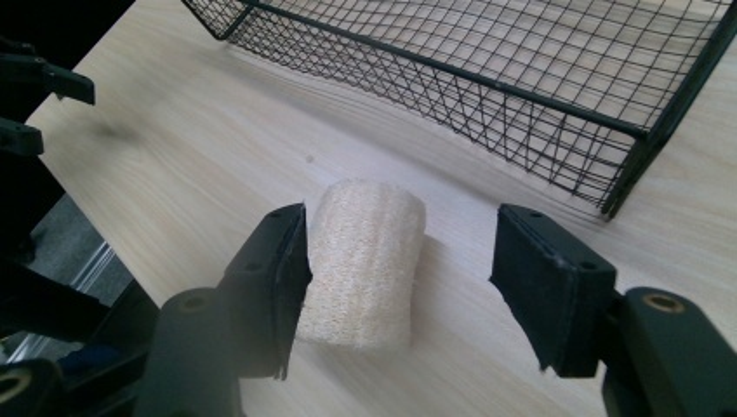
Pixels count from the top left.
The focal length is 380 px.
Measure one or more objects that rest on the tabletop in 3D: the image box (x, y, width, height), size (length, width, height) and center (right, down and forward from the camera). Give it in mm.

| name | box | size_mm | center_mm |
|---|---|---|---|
| beige loofah sponge | [297, 181, 129, 170] | [76, 48, 64] | [3, 32, 192] |

